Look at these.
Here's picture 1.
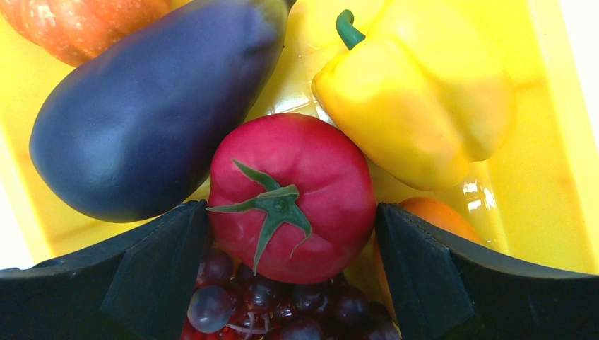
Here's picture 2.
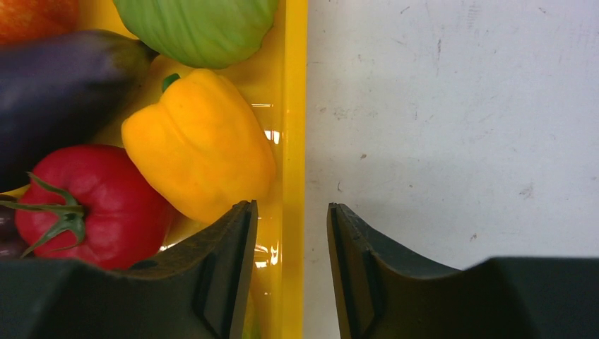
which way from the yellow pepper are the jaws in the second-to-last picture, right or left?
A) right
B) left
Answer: B) left
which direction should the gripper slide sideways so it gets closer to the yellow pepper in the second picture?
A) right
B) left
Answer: B) left
